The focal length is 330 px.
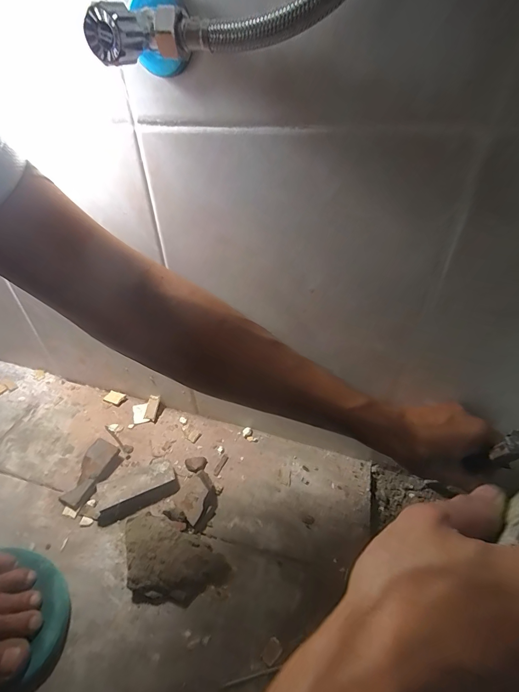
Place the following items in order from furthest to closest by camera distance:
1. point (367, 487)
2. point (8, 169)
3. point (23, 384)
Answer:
point (23, 384)
point (367, 487)
point (8, 169)

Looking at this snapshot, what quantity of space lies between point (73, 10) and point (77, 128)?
0.244 feet

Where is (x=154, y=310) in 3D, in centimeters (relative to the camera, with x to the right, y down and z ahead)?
(-7.8, -2.6, 24.6)

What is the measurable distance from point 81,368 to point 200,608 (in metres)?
0.369

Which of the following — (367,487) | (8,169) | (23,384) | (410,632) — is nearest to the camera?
(410,632)

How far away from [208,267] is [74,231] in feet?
0.447

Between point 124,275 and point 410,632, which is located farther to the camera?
point 124,275

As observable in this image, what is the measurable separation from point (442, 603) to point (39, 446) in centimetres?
50.0

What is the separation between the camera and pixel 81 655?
0.296 metres

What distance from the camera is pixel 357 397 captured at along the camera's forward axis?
28.7 centimetres

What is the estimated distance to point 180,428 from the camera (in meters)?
0.481

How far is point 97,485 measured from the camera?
39.7 cm

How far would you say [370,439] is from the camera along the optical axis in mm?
290

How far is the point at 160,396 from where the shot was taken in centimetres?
49.8

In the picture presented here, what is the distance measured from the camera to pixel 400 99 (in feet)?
0.663

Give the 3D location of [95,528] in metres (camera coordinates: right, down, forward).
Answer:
(-0.185, 0.207, 0.377)

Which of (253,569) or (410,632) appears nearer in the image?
(410,632)

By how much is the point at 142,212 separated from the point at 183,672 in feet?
1.360

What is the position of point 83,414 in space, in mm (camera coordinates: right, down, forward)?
(-265, 104, 501)

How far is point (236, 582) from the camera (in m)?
0.339

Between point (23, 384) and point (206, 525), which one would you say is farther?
point (23, 384)

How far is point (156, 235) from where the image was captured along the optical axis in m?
0.327

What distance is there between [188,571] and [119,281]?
11.35 inches
